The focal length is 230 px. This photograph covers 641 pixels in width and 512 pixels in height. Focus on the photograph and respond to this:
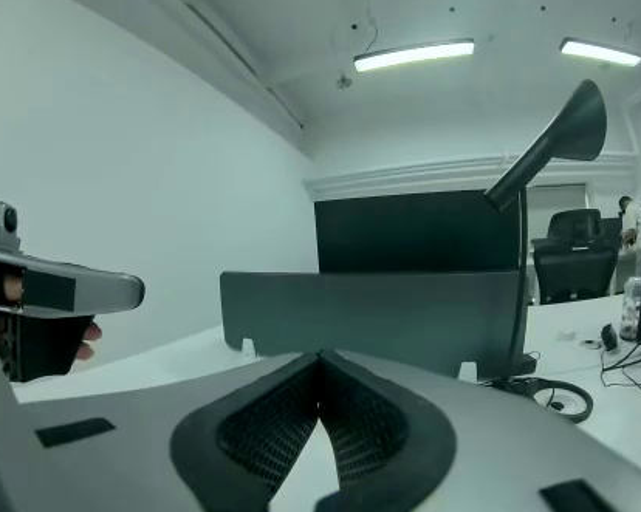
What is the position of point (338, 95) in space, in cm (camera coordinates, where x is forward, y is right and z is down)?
(301.6, 26.3, -239.7)

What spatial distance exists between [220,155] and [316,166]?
77.92 inches

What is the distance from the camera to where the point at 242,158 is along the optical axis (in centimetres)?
212.2

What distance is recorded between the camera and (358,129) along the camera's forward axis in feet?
10.626

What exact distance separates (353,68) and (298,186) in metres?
1.774

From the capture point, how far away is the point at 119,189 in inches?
42.84

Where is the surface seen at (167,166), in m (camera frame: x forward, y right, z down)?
(1.383, -1.062, -0.604)

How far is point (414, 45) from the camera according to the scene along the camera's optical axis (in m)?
1.590

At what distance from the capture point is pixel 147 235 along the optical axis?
127.0cm

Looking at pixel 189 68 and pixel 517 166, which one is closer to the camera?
pixel 517 166

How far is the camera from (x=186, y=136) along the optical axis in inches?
59.36

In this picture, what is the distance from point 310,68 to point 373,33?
2.808ft

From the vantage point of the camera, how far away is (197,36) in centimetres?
151.9

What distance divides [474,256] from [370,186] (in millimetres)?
2923

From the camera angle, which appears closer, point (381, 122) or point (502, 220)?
point (502, 220)

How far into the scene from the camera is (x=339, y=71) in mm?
2560

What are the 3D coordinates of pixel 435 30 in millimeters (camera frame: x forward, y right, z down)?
(1741, 1286, -2473)

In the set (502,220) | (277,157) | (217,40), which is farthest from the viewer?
(277,157)

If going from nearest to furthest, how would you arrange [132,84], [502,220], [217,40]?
[502,220]
[132,84]
[217,40]

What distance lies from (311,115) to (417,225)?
3.709 meters

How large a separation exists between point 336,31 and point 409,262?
9.288 feet

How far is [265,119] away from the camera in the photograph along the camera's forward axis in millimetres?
2598
